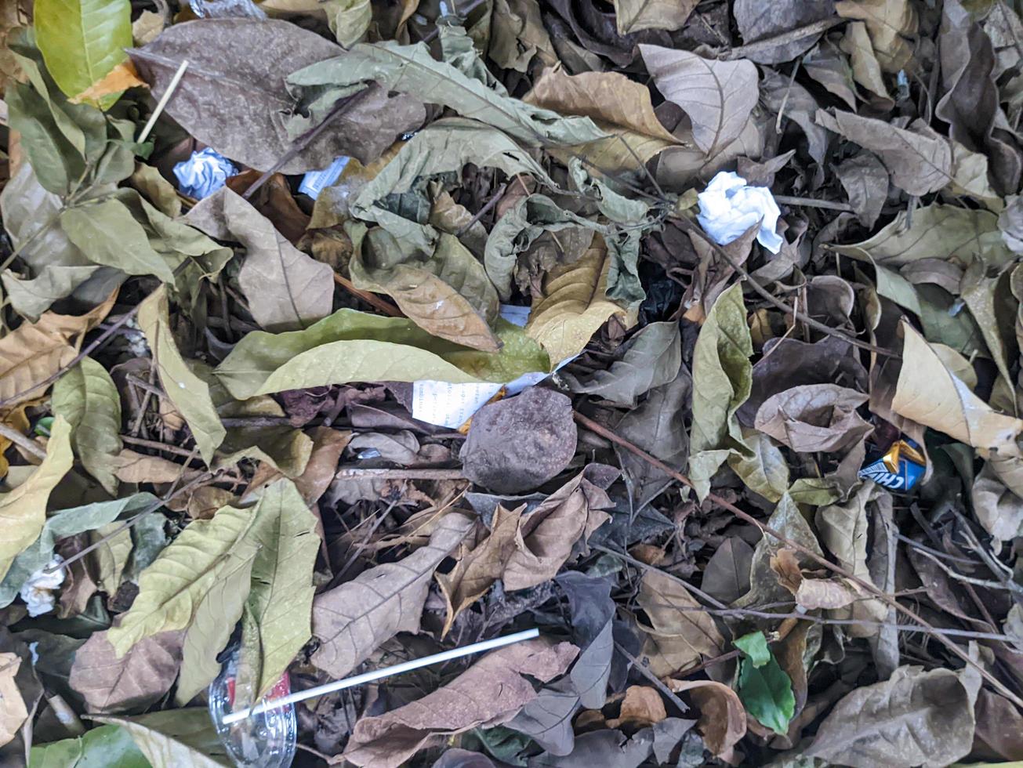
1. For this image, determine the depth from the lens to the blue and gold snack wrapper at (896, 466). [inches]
About 18.4 inches.
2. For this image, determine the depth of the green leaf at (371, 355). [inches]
About 16.7 inches.
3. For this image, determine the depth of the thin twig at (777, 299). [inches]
About 18.3 inches.
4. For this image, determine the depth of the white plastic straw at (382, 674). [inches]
About 18.8 inches.
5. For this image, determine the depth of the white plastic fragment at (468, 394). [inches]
About 18.1 inches.
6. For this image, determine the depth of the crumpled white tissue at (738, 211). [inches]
About 17.3 inches.
